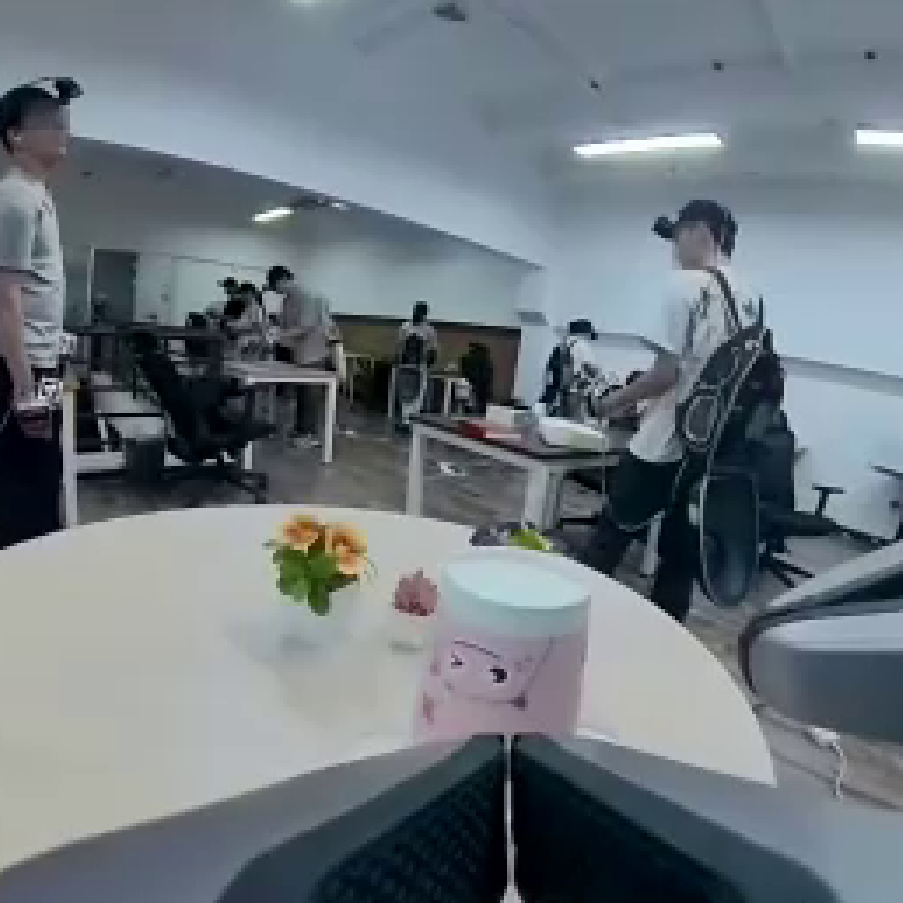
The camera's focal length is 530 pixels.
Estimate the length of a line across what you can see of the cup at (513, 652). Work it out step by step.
Real size ~ 5.3 cm
Edges: (430, 641), (586, 662)
Size in the image = sqrt((586 - 430)**2 + (662 - 641)**2) = 157 px
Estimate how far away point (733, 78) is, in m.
3.104
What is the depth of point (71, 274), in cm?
362.0
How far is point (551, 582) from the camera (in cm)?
18.0
